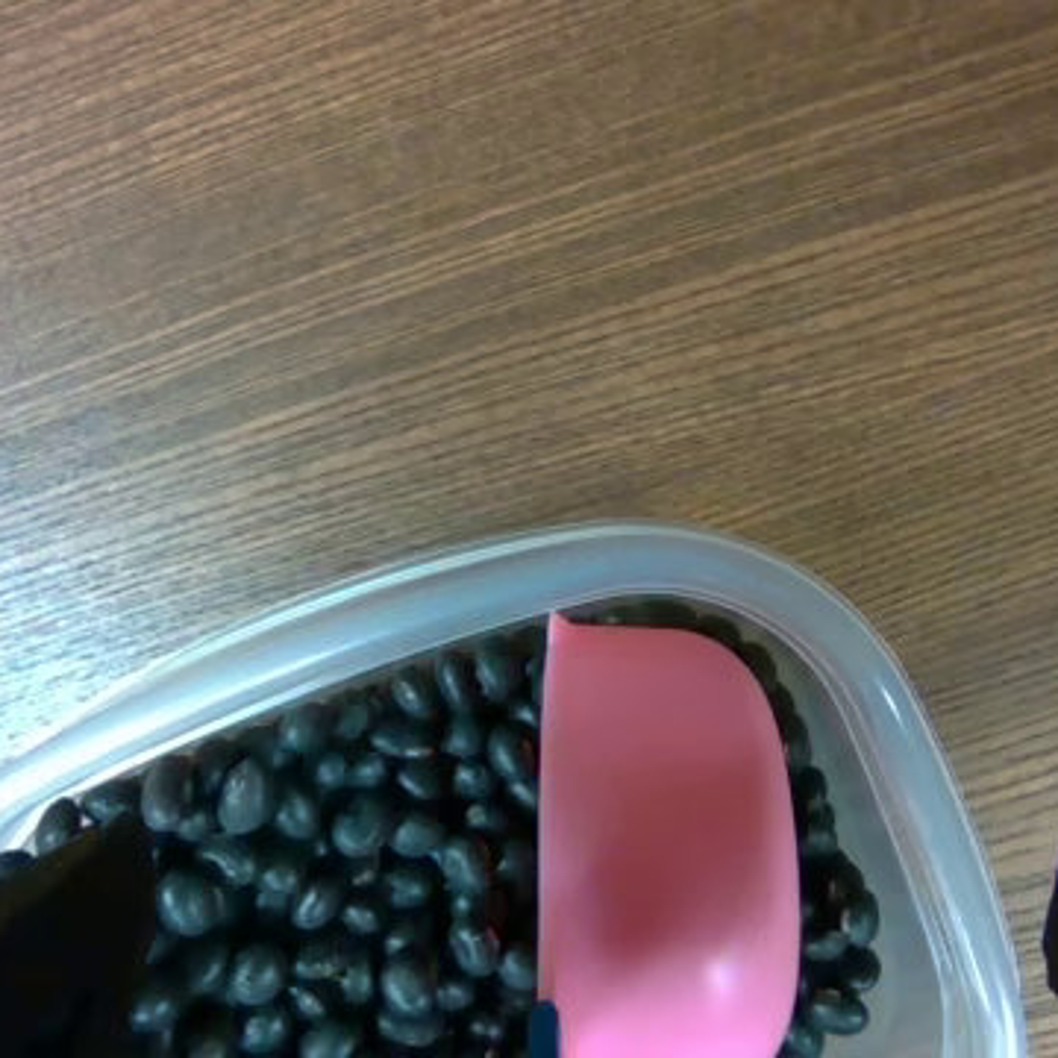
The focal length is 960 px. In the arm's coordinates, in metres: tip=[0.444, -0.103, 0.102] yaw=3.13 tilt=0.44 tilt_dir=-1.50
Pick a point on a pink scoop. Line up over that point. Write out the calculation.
Pink scoop: pixel (668, 821)
Where the gripper would land: (626, 782)
Error right in the image ≈ 0.006 m
Error up in the image ≈ -0.005 m
Image right, in the arm's axes = (cos(yaw), sin(yaw)) = (cos(3.13), sin(3.13)) = (-1.000, 0.012)
Image up, in the arm's axes = (-sin(yaw), cos(yaw)) = (-0.012, -1.000)
Move = error right × image right + error up × image up = 0.006 × (-1.000, 0.012) + (-0.005) × (-0.012, -1.000) = (-0.006, 0.005) m
Target = tip + move = (0.444, -0.103) + (-0.006, 0.005) = (0.438, -0.098) m
Distance to move = √((-0.006)² + 0.005²) = 0.008 m
Lined up to begin with (within 0.02 m)? 0.008 < 0.02, so yes
